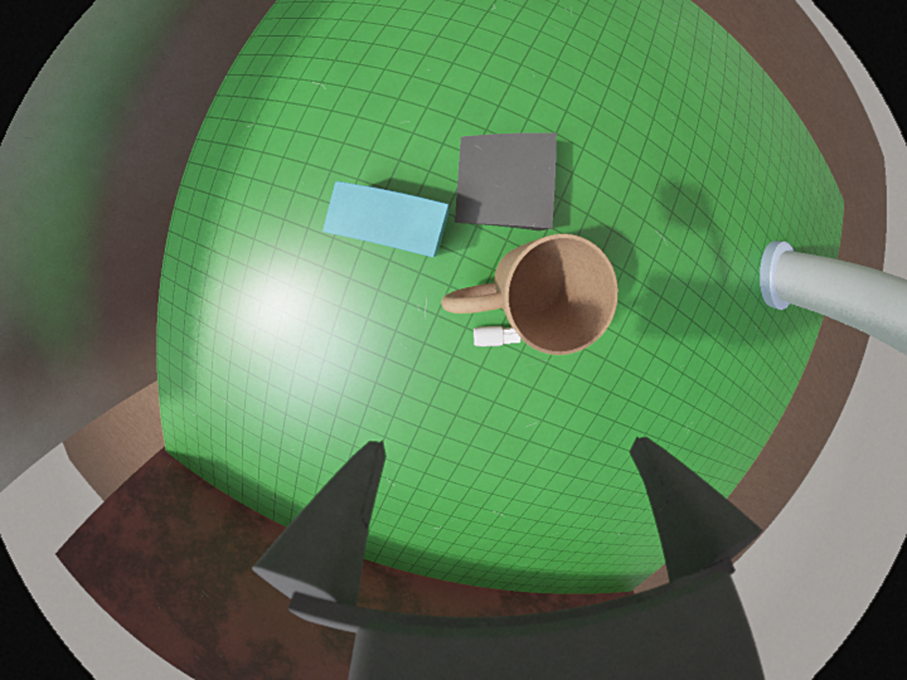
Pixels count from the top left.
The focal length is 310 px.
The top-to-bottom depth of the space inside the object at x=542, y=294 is 9 cm.
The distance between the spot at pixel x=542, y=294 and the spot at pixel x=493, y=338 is 6 cm.
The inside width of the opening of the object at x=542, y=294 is 7 cm.
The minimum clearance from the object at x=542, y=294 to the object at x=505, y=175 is 1 cm.
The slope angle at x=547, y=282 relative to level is 0 degrees.
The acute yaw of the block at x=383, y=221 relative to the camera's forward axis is 75 degrees.
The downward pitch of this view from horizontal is 73 degrees.
